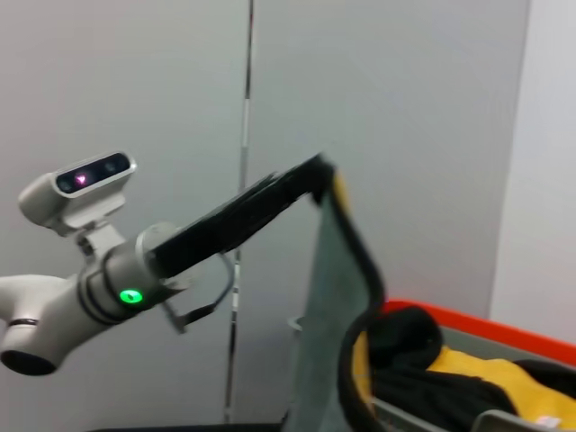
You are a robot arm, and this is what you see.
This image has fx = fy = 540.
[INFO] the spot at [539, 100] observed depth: 81.7 cm.
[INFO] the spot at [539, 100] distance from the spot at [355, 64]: 28.8 cm.
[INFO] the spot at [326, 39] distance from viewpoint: 74.2 cm.
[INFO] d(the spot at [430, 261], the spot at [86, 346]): 51.1 cm.
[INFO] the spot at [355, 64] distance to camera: 76.0 cm.
